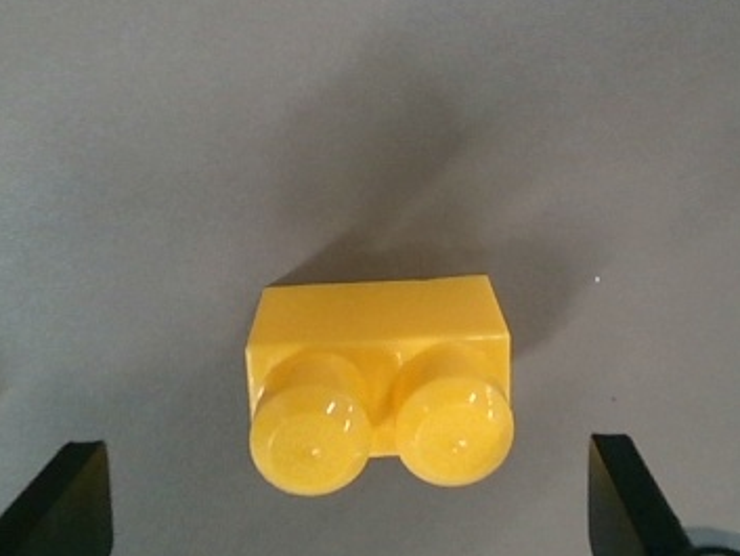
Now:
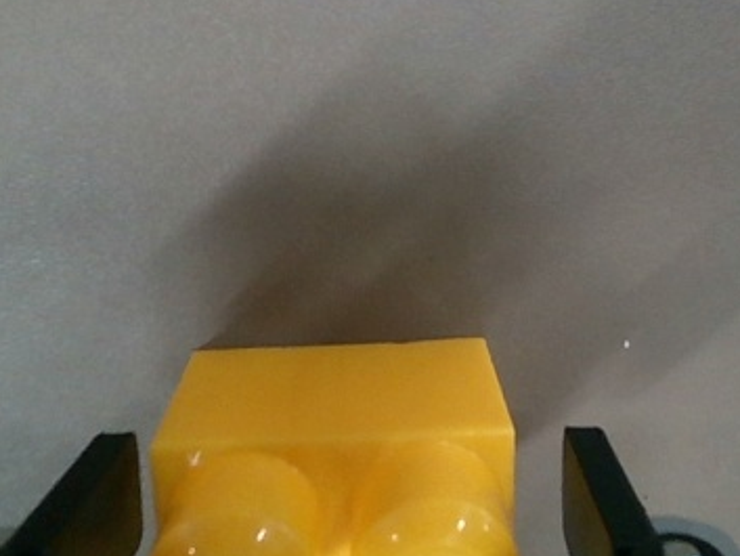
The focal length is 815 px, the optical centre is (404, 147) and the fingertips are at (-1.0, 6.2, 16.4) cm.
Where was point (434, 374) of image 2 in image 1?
[450, 299]
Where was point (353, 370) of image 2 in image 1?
[388, 297]
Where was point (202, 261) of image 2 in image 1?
[270, 217]
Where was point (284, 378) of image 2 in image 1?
[337, 304]
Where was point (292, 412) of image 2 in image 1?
[346, 326]
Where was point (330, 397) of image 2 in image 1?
[372, 316]
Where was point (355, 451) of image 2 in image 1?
[393, 351]
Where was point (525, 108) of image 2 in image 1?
[513, 80]
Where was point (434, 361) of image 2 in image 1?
[449, 291]
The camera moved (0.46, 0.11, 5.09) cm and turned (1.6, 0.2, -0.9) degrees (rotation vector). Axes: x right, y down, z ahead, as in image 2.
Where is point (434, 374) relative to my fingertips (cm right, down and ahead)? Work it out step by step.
In image 1: (450, 299)
Lens distortion: small
With the camera's turn undone = (450, 299) rotated by (-1.6, -0.2, 0.9) degrees = (445, 323)
Disparity in y = 323 - 374 = -51 px
Pixels from centre = 323 - 147 = 176 px
Depth = (focal length * move down - pixels from centre * move ahead) / disparity = (815 * 0.11 - 176 * 5.09) / (-51) = (89.65 - 895.84) / (-51) = -806.19 / (-51) = 15.8 cm
Right of the camera = (x - centre x) * depth / focal length = (434 - 404) * 15.8 / 815 = 0.6 cm
Down from the camera = (y - centre y) * depth / focal length = (374 - 147) * 15.8 / 815 = 4.4 cm
Offset = (right, down, depth) - fingertips = (0.6, 4.4, 15.8) - (-1.0, 6.2, 16.4) = (1.6, -1.8, -0.6) cm
Between the fingers? no
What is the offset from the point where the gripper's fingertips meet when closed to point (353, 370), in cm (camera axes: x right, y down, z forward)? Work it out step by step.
In image 1: (388, 297)
Lens distortion: small
With the camera's turn undone = (388, 297) rotated by (-1.6, -0.2, 0.9) degrees = (383, 320)
Disparity in y = 320 - 370 = -50 px
Pixels from centre = 320 - 147 = 173 px
Depth = (focal length * move down - pixels from centre * move ahead) / disparity = (815 * 0.11 - 173 * 5.09) / (-50) = (89.65 - 880.57) / (-50) = -790.92 / (-50) = 15.8 cm
Right of the camera = (x - centre x) * depth / focal length = (353 - 404) * 15.8 / 815 = -1.0 cm
Down from the camera = (y - centre y) * depth / focal length = (370 - 147) * 15.8 / 815 = 4.3 cm
Offset = (right, down, depth) - fingertips = (-1.0, 4.3, 15.8) - (-1.0, 6.2, 16.4) = (0.0, -1.9, -0.6) cm
Between the fingers? no
